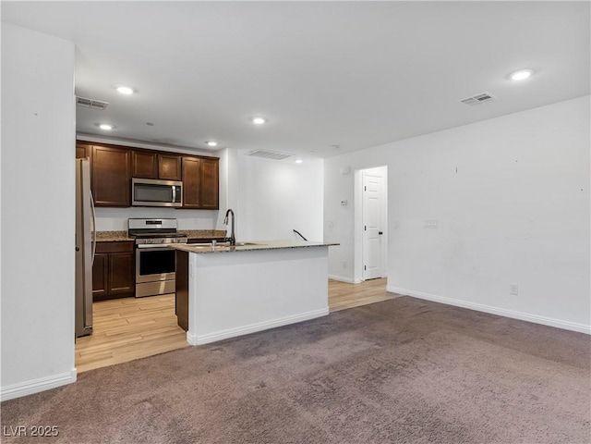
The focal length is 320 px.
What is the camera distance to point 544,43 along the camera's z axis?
232 centimetres

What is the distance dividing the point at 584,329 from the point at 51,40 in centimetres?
546

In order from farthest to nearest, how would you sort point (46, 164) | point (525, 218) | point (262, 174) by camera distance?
1. point (262, 174)
2. point (525, 218)
3. point (46, 164)

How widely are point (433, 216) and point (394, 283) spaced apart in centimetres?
129

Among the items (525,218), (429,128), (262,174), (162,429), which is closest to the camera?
(162,429)

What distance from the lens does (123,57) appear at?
2549mm

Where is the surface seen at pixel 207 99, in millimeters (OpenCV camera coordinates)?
(-947, -1314, 3404)

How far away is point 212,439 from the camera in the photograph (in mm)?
1701

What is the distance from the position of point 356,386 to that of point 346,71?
8.30ft

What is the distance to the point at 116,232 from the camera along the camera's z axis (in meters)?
5.18

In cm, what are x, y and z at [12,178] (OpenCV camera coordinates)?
(-186, -28, 208)

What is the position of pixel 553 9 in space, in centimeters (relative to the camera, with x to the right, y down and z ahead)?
(161, -132, 197)

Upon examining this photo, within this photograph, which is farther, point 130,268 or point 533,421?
point 130,268

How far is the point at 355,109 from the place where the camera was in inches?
146

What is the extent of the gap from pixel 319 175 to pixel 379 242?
2232 millimetres

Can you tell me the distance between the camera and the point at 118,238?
5.12 metres

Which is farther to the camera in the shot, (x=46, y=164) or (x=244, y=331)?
(x=244, y=331)

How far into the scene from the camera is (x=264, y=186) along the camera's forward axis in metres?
6.71

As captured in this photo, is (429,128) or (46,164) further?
(429,128)

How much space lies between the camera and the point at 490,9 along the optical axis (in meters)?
1.96

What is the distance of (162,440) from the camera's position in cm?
169

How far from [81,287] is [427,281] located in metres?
4.45

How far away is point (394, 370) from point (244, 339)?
4.74 ft
